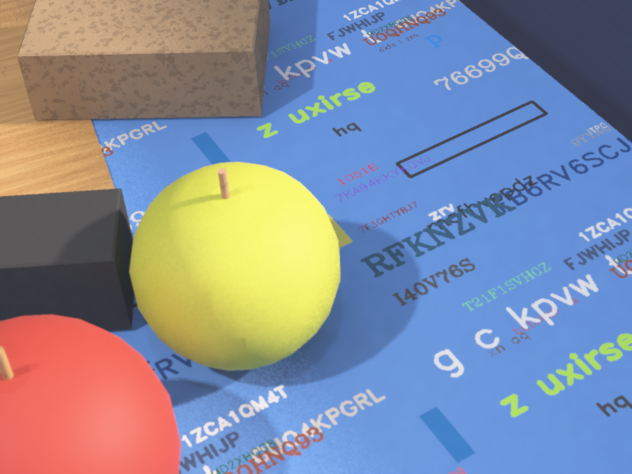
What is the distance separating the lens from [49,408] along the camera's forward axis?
0.296m

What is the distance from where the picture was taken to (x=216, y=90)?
1.509 feet

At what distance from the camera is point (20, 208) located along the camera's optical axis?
1.285ft

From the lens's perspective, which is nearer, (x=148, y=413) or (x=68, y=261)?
(x=148, y=413)

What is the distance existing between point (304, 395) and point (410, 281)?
5.7cm

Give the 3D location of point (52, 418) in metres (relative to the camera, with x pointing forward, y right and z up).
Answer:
(0.295, -0.064, -0.044)

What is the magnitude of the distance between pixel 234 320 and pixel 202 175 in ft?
0.152

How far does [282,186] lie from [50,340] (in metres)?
0.088

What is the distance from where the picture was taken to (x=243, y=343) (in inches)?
13.93

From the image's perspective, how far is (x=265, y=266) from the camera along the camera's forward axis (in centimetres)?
34.7

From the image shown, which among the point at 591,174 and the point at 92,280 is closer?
the point at 92,280

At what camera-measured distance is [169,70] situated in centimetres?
45.4

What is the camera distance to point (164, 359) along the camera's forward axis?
39.1cm

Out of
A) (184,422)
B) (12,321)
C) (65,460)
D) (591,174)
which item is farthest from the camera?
(591,174)

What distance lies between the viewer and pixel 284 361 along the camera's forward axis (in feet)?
1.273

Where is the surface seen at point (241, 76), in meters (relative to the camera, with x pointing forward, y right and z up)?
(0.455, -0.028, 0.060)

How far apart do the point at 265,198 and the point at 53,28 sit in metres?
0.150
